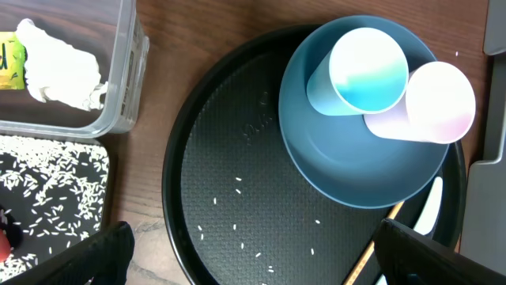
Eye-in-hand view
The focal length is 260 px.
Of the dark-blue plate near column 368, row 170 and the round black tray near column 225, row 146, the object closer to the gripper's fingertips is the round black tray.
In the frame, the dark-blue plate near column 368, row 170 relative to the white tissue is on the right.
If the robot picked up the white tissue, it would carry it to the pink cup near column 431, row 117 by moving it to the right in the frame.
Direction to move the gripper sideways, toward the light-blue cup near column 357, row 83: right.
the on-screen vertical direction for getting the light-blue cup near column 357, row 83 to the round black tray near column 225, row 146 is down
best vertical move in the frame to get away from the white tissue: down
